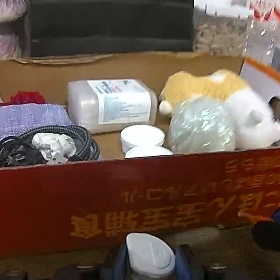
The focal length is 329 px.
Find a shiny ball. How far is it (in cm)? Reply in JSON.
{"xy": [199, 132], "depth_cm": 28.5}
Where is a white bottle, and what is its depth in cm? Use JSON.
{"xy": [111, 105], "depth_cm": 31.7}
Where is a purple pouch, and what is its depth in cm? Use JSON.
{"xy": [23, 123], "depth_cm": 29.1}
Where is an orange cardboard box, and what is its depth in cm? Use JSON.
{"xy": [50, 215], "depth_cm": 18.1}
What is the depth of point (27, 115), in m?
0.298
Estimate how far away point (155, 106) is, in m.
0.338
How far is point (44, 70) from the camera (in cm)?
34.7
